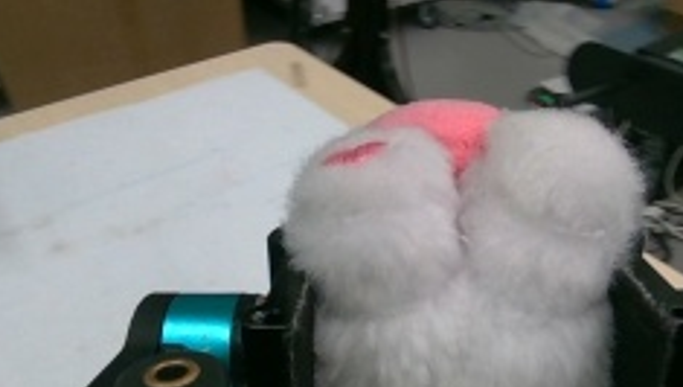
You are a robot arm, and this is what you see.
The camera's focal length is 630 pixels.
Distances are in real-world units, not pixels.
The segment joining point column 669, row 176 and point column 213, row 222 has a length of 1.37 m.
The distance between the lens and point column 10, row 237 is 0.47 m.
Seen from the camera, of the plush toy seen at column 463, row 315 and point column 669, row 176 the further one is point column 669, row 176.
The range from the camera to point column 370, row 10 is 1.47 m.
